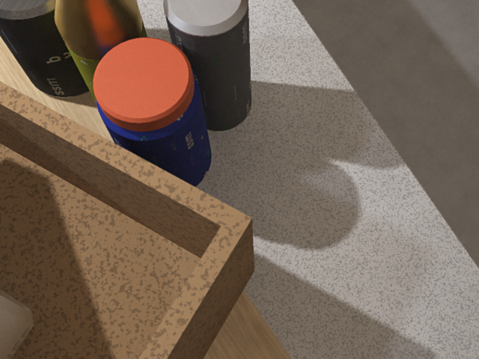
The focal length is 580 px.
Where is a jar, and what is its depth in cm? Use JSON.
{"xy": [154, 106], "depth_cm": 34.3}
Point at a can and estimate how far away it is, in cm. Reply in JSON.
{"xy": [215, 54], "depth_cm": 37.2}
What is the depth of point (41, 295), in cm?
42.3
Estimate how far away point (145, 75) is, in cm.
35.2
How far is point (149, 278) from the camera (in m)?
0.425
